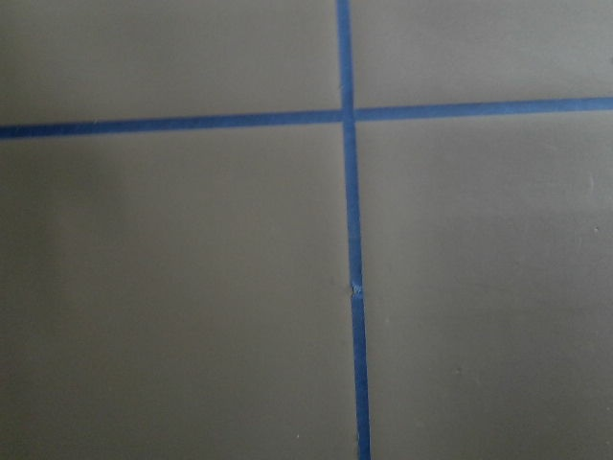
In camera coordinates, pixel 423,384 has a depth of 0.35 m.
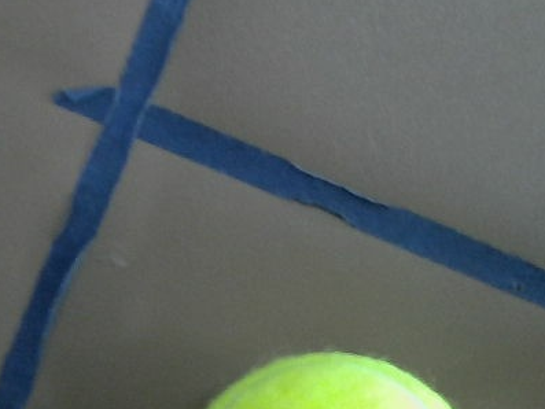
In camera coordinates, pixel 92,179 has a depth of 0.17 m.
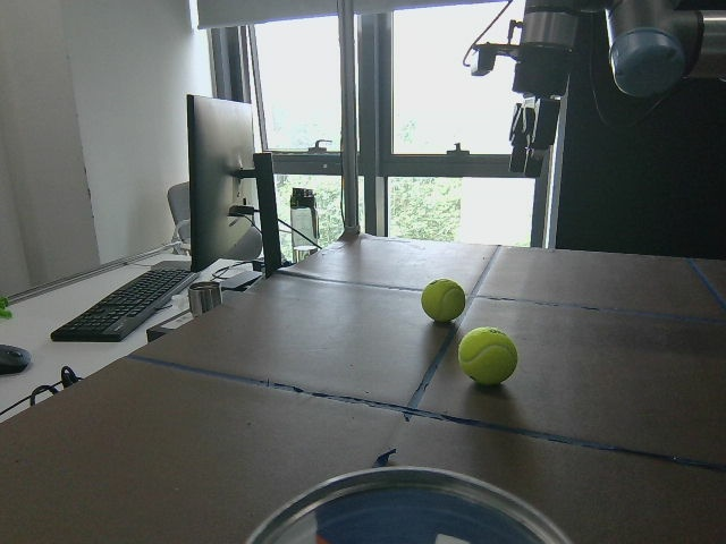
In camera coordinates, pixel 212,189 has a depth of 1.05 m.
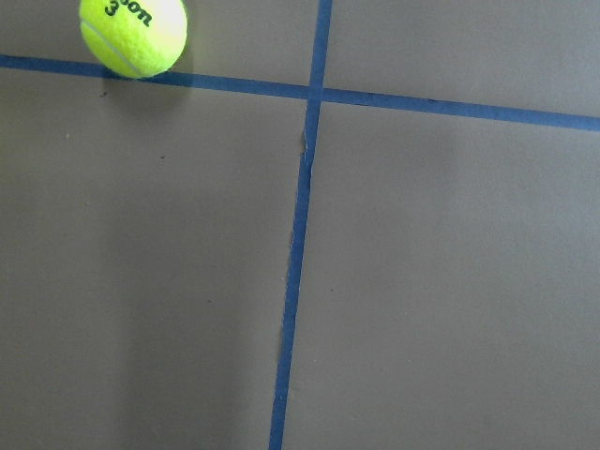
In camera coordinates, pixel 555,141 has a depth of 0.33 m.
